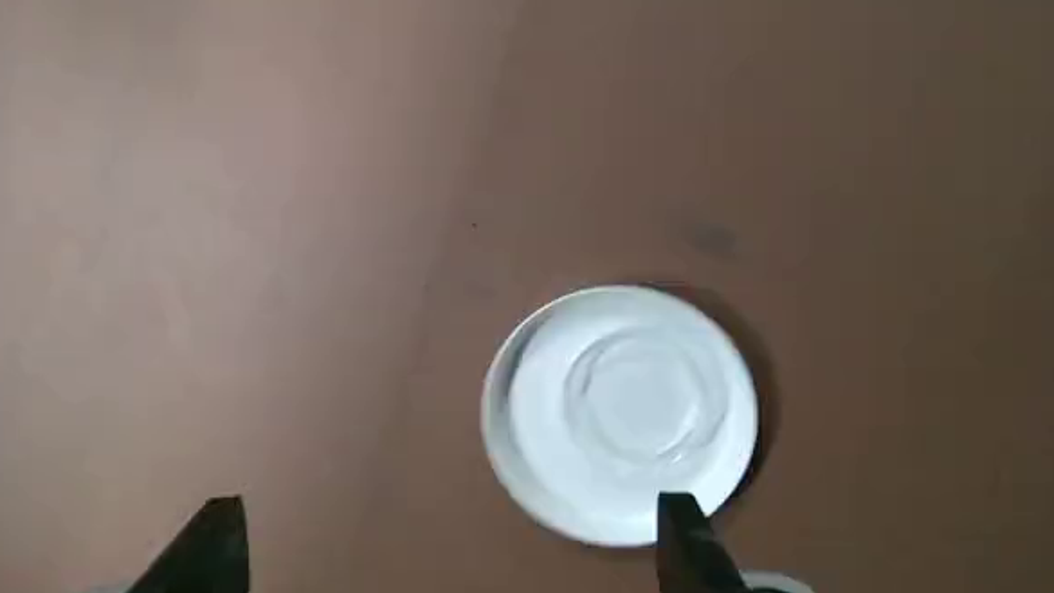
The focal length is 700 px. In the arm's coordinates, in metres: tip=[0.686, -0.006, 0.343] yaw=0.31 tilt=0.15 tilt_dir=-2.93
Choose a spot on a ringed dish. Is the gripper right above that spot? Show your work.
Ringed dish: at (620, 411)
Spot straight below the gripper: (557, 284)
Offset right in the picture ≈ 0.045 m
Offset up in the picture ≈ -0.090 m
Picture right, in the arm's axes = (cos(yaw), sin(yaw)) = (cos(0.31), sin(0.31)) = (0.952, 0.305)
Picture up, in the arm's axes = (-sin(yaw), cos(yaw)) = (-0.305, 0.952)
Move = offset right · picture right + offset up · picture up = 0.045 · (0.952, 0.305) + (-0.090) · (-0.305, 0.952) = (0.070, -0.072) m
Goal = tip + move = (0.686, -0.006) + (0.070, -0.072) = (0.756, -0.078) m
Distance to move = √(0.070² + (-0.072)²) = 0.100 m
Lined up (within 0.02 m)? 0.100 ≥ 0.02, so no
